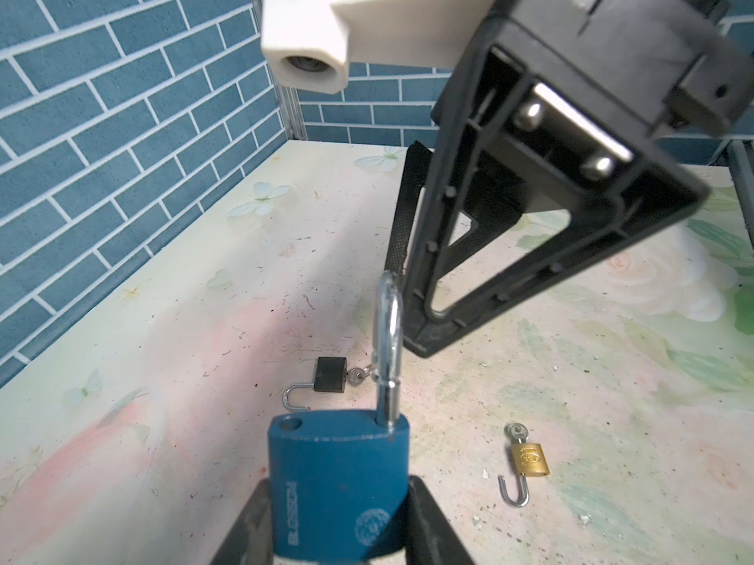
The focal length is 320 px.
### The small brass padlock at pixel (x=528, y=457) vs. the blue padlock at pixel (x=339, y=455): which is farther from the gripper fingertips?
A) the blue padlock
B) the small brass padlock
B

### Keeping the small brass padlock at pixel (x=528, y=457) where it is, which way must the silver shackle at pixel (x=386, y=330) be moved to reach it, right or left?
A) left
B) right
B

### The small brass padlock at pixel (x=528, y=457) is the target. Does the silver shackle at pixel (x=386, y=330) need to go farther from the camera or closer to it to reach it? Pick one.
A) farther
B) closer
A

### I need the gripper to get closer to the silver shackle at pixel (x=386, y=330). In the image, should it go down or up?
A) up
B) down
A

